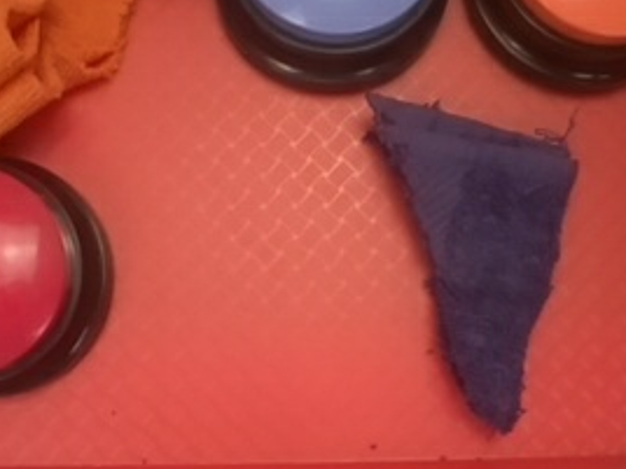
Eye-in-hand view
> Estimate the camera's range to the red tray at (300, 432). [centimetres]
Around 29.8 centimetres.
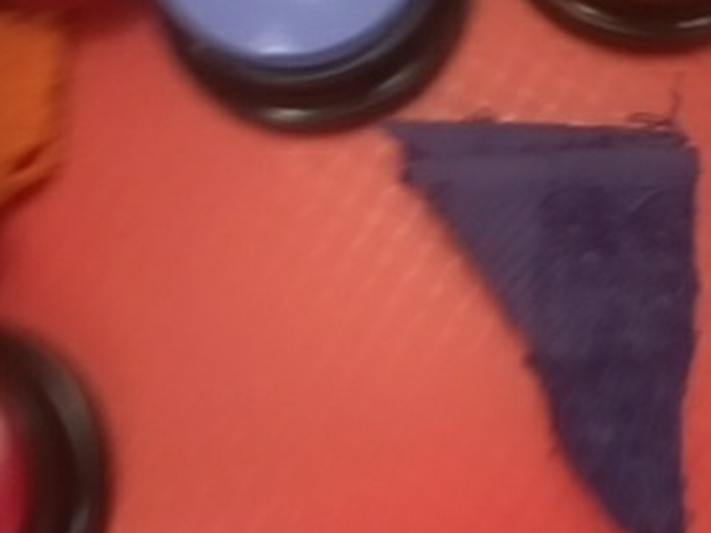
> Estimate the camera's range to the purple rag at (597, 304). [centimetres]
Around 23.1 centimetres.
